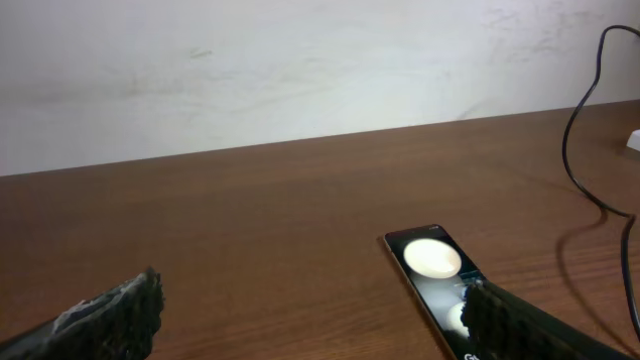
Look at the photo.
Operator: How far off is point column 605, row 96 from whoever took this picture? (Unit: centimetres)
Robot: Estimated at 73.2cm.
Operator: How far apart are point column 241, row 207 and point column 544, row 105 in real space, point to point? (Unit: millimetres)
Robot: I'd say 687mm.
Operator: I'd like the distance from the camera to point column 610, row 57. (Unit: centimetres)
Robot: About 68.6cm.
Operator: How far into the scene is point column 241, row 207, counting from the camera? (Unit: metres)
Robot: Somewhere near 0.441m.
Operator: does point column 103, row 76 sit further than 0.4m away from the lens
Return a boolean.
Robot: True
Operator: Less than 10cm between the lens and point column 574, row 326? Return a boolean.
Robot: False
